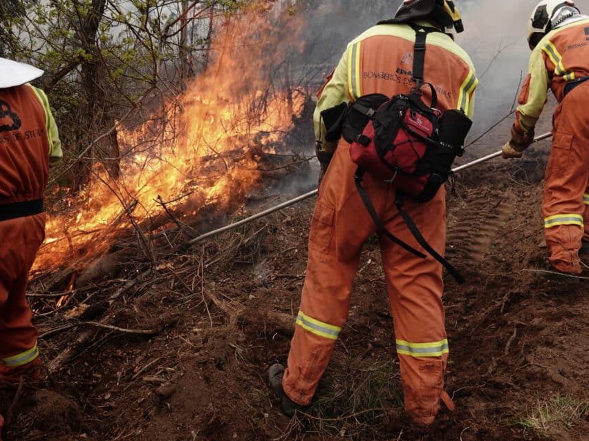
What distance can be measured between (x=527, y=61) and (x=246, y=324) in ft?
33.8

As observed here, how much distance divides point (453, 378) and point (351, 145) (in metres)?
1.66

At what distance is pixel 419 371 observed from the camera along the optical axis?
2435 millimetres

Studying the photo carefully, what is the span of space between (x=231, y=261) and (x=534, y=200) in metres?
3.49

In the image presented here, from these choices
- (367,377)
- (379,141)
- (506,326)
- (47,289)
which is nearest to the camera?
(379,141)

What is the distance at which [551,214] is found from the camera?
3.66 m

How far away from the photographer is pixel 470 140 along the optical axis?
24.4ft

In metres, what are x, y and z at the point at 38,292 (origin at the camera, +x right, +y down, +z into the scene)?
(-2.15, 0.61, 4.03)

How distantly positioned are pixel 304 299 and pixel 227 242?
2243 mm

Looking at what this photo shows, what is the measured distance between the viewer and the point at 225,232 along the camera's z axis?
490cm

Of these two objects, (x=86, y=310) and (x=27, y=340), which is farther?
(x=86, y=310)

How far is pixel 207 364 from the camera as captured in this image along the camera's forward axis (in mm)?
2977

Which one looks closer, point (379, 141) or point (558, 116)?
point (379, 141)

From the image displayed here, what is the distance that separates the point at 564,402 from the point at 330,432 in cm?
124

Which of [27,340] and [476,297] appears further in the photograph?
[476,297]

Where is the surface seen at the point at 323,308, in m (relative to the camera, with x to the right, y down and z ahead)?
(0.16, 0.48, 2.55)

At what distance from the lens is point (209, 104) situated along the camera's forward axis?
6.93 m

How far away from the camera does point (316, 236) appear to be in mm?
2618

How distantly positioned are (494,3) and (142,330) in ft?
41.7

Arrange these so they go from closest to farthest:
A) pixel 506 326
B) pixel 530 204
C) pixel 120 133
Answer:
pixel 506 326
pixel 530 204
pixel 120 133

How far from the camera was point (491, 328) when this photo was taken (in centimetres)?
340

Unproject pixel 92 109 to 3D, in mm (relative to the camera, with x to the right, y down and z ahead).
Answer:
(-2715, -1501, 6467)

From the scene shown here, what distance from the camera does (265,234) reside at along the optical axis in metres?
5.01
